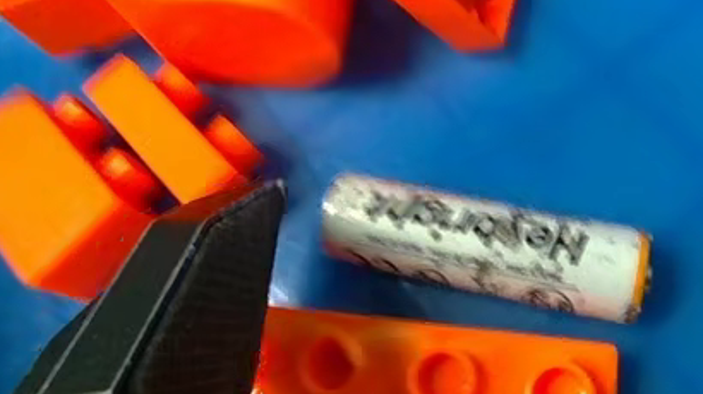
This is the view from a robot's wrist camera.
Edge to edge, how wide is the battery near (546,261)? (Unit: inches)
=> The battery near (546,261) measures 0.5 inches across.
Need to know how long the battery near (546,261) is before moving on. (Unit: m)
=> End to end, the battery near (546,261) spans about 0.048 metres.
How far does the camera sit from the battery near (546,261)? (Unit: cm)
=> The depth of the battery near (546,261) is 9.7 centimetres.
